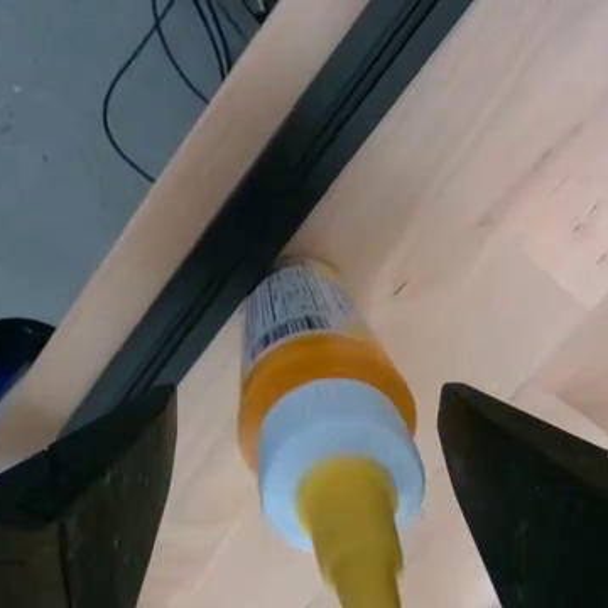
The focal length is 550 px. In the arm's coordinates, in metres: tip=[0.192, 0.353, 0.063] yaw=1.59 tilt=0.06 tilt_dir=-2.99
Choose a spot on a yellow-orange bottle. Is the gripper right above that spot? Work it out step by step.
Yellow-orange bottle: at (328, 407)
Going straight down, the gripper lands at: (314, 404)
Error right in the image ≈ 0.000 m
Error up in the image ≈ 0.010 m
Image right, in the arm's axes = (cos(yaw), sin(yaw)) = (cos(1.59), sin(1.59)) = (-0.019, 1.000)
Image up, in the arm's axes = (-sin(yaw), cos(yaw)) = (-1.000, -0.019)
Move = error right · image right + error up · image up = 0.000 · (-0.019, 1.000) + 0.010 · (-1.000, -0.019) = (-0.010, 0.000) m
New position = tip + move = (0.192, 0.353) + (-0.010, 0.000) = (0.182, 0.353) m
Distance to move = √((-0.010)² + 0.000²) = 0.010 m
Lined up (within 0.02 m)? 0.010 < 0.02, so yes
